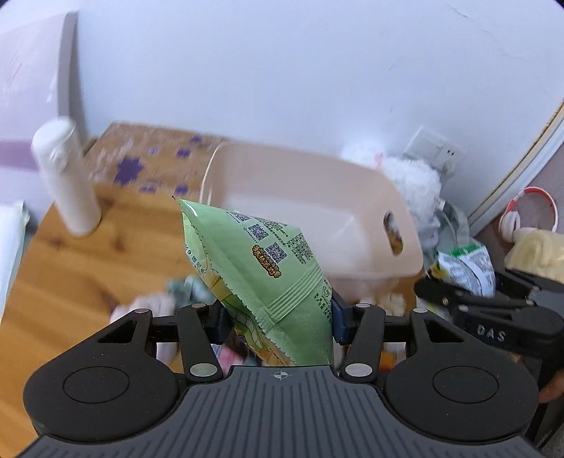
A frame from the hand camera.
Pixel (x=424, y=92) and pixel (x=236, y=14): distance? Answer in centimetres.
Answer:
37.1 cm
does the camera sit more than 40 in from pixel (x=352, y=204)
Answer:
No
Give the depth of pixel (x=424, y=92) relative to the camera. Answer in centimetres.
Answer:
39.4 cm
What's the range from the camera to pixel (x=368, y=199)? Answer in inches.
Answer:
16.6 in
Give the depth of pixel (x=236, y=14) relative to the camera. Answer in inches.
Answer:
13.4 in
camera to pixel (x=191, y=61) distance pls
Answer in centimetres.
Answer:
42.0 cm
